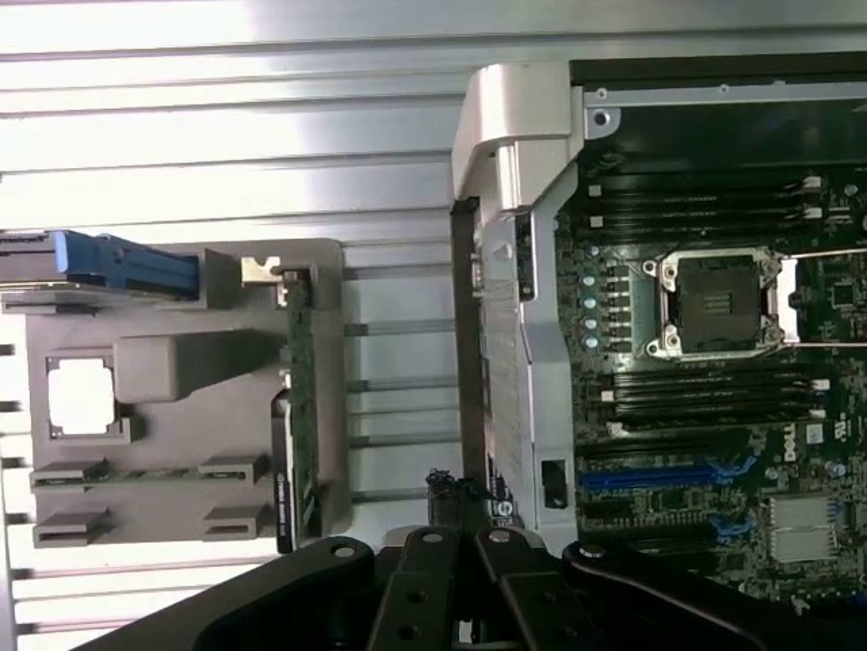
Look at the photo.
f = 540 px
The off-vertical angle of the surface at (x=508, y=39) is 90 deg.
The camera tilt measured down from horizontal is 88 deg.
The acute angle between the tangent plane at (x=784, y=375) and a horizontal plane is 5 deg.
